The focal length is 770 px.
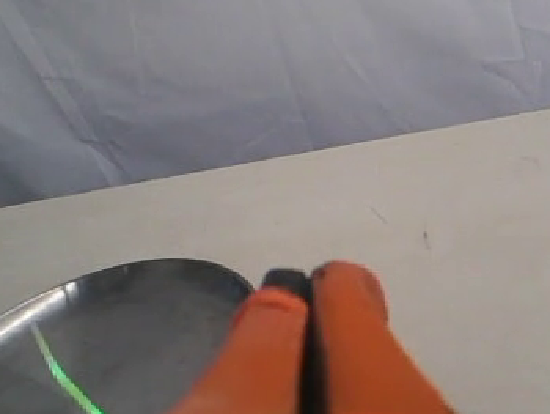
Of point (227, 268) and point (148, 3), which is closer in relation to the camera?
point (227, 268)

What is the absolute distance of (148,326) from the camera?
0.566 meters

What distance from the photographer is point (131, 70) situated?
914 millimetres

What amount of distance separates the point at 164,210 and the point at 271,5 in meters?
0.256

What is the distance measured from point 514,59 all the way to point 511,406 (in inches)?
18.82

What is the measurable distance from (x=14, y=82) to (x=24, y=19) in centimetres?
8.8

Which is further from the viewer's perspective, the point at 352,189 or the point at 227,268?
the point at 352,189

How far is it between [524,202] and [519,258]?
0.229 ft

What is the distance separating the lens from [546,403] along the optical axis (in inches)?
15.47

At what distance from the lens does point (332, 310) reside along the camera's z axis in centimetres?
10.0

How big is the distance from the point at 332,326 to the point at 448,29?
2.418 feet

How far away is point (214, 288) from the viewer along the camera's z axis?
566mm

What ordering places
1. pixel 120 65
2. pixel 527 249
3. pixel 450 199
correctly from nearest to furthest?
pixel 527 249 < pixel 450 199 < pixel 120 65

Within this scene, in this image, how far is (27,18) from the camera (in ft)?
2.997

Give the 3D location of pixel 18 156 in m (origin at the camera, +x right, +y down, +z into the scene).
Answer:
(-0.332, -0.067, 1.025)

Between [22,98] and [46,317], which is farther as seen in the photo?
[22,98]

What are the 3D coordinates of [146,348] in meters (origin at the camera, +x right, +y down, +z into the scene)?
(-0.085, 0.094, 0.541)

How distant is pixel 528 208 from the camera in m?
0.544

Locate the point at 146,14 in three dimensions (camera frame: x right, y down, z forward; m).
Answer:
(-0.146, -0.217, 0.869)

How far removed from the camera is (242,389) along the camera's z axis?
0.083 m

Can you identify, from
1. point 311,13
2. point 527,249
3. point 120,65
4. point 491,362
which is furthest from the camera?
point 120,65

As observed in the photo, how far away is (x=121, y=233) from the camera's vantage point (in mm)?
720

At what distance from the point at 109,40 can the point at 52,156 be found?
193mm
